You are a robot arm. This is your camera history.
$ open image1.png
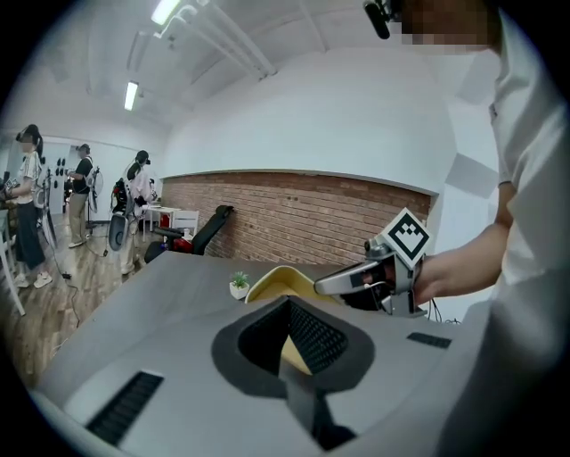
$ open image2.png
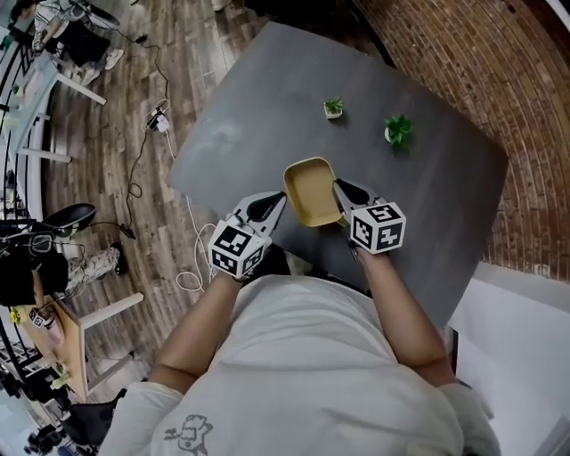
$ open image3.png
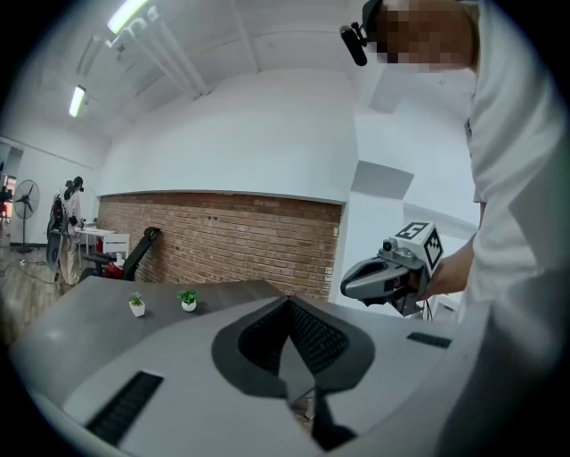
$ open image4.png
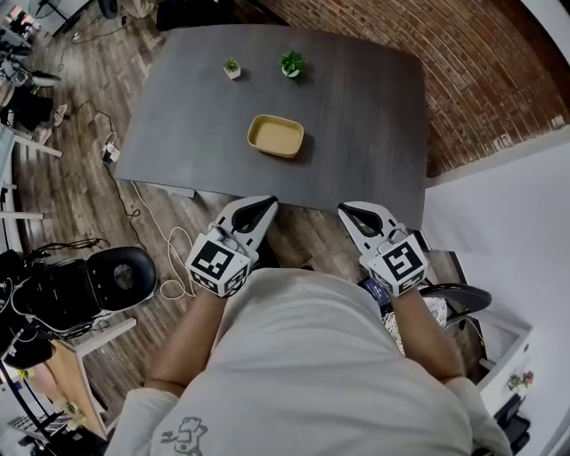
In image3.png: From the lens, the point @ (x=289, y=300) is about 10 centimetres away.
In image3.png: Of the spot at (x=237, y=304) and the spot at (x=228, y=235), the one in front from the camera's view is the spot at (x=237, y=304).
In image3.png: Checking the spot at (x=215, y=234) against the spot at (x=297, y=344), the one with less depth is the spot at (x=297, y=344).
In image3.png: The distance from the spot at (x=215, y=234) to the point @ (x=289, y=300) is 122 centimetres.
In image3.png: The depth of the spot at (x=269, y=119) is 100 centimetres.
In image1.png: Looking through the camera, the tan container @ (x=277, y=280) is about 22 centimetres away.
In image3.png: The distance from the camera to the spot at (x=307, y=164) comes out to 93 centimetres.
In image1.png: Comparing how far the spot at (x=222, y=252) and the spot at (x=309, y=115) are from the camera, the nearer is the spot at (x=309, y=115).
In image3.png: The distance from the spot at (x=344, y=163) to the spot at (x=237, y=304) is 115 centimetres.
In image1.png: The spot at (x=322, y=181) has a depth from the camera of 108 centimetres.
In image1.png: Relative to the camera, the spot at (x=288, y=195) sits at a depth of 124 centimetres.
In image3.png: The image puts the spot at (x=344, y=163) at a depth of 90 centimetres.
